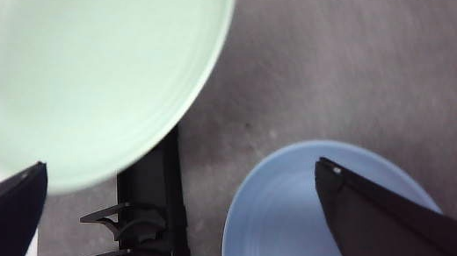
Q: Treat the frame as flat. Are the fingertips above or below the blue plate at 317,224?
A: above
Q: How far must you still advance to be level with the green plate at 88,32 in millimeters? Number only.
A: 165
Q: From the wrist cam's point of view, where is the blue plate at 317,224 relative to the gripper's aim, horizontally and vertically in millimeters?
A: 113 right, 149 down
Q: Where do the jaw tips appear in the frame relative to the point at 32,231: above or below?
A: above
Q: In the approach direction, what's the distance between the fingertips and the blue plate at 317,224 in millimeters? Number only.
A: 161
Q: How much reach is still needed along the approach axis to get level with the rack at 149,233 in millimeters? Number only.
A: 264
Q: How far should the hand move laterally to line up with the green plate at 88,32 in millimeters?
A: 67 left
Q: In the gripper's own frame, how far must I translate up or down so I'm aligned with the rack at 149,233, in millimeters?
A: 246 down
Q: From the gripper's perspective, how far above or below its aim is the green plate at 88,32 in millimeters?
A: 13 up
